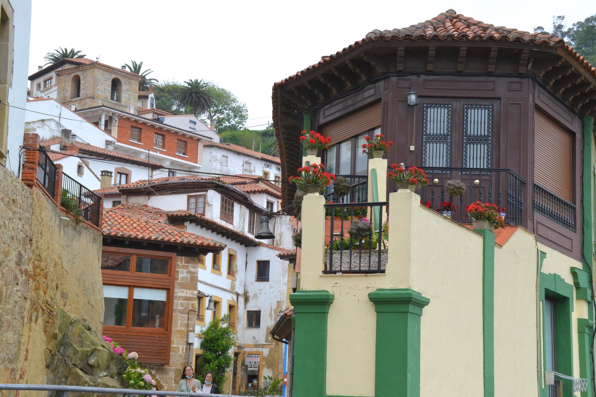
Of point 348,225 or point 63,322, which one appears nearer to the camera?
point 348,225

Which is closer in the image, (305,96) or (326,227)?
(326,227)

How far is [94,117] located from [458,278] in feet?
187

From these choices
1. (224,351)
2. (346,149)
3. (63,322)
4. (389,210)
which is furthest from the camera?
(224,351)

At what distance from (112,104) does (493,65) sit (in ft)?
204

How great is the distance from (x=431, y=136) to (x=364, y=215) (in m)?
2.25

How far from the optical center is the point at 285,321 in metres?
23.4

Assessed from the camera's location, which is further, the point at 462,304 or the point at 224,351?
the point at 224,351

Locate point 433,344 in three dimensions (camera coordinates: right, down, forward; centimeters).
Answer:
(179, 193, 1094)

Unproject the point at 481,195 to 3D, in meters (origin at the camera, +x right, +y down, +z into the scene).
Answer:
(3.18, -0.05, 14.37)

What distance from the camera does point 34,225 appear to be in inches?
707

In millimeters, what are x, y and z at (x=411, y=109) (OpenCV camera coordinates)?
(2024, -1591, 14836)

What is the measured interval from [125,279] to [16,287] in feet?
51.0

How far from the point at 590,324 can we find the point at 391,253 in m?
6.98

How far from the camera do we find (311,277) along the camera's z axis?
432 inches

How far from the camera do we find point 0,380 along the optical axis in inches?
613

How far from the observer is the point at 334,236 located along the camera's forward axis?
12.6 meters

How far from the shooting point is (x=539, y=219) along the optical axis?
14.7 m

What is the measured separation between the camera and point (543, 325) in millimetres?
14461

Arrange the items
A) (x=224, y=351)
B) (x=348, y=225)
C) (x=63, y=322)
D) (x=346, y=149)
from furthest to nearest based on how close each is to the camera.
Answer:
(x=224, y=351) > (x=63, y=322) > (x=346, y=149) > (x=348, y=225)

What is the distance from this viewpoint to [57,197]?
20875mm

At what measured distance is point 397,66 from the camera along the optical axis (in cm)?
1477

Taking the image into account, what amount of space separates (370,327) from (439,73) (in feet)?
19.8
